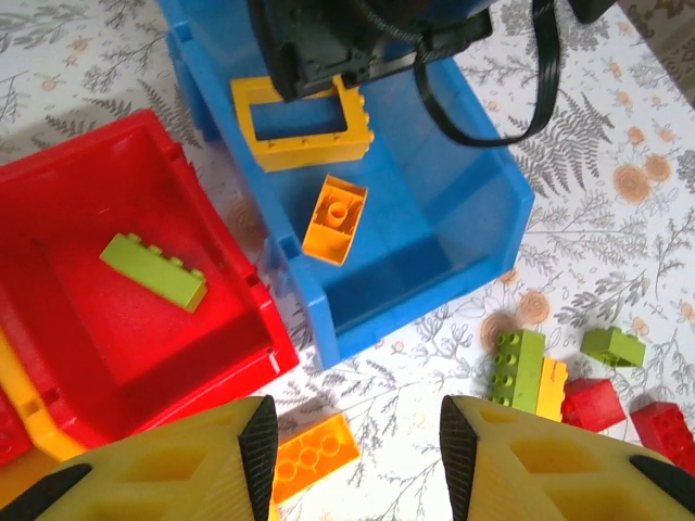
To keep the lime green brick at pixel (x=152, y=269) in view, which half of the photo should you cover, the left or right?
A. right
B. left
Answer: A.
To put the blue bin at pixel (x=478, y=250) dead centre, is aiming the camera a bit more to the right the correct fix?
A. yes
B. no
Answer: A.
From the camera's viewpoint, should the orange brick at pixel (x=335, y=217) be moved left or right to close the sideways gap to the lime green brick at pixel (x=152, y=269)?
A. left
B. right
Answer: A.
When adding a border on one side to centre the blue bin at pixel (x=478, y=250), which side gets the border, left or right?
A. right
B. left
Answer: A.
